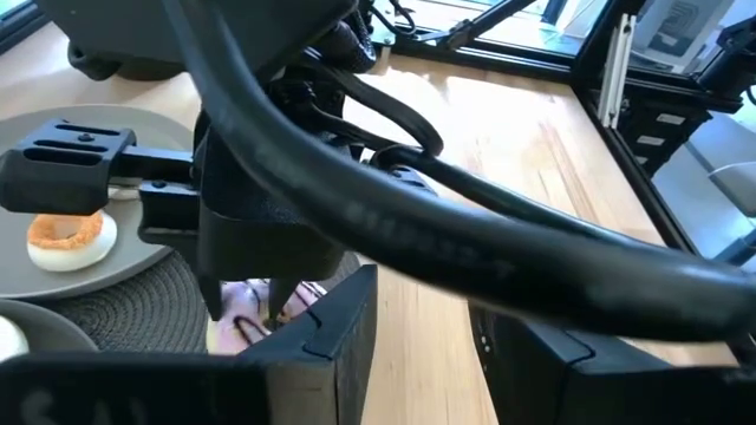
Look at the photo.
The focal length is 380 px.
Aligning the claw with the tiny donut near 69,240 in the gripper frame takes 0.211 meters to the left and 0.041 meters down.
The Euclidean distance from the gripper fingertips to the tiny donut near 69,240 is 0.248 meters.
